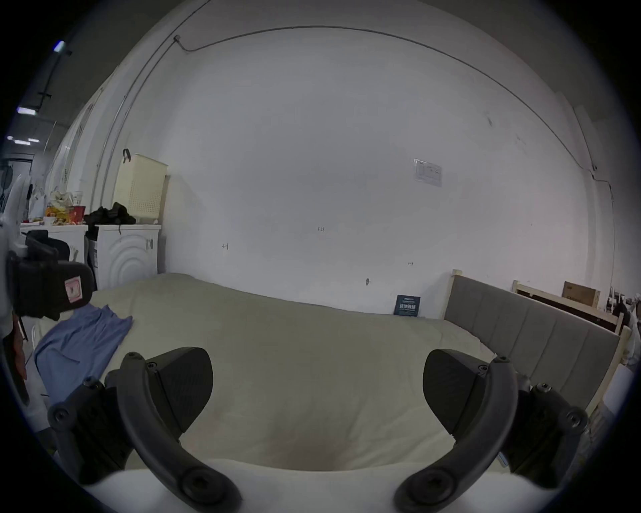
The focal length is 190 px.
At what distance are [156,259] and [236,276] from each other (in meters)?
0.707

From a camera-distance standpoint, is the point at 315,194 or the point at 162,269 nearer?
the point at 315,194

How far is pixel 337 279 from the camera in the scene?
3.849ft

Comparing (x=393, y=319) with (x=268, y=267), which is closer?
(x=393, y=319)

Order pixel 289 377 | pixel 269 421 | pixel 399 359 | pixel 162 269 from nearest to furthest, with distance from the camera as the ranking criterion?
pixel 269 421 → pixel 289 377 → pixel 399 359 → pixel 162 269

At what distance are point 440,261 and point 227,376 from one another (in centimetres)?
131.2

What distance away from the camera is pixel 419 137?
1054mm

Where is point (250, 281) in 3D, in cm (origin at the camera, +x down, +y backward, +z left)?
(16.3, -120.6, 47.1)

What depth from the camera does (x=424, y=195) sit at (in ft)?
3.597

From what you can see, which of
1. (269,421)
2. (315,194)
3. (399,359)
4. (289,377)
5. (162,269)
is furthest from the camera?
(162,269)

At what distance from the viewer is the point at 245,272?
120.4 centimetres

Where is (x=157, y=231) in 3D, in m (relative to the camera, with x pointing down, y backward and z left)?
(-0.192, -1.078, 1.238)

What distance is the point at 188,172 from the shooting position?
1174 millimetres

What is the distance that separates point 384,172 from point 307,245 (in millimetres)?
688

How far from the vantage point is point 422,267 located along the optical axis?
113.6cm

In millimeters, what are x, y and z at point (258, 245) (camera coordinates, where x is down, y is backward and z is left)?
(-76, -1186, 405)

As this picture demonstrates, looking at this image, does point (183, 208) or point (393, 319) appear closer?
point (393, 319)

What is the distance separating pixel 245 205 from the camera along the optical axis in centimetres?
117.1

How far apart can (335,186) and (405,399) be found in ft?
3.672

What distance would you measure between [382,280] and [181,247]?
4.919 ft

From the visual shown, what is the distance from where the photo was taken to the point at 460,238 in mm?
1101

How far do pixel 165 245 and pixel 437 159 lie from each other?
7.254ft

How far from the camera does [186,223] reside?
3.962 feet
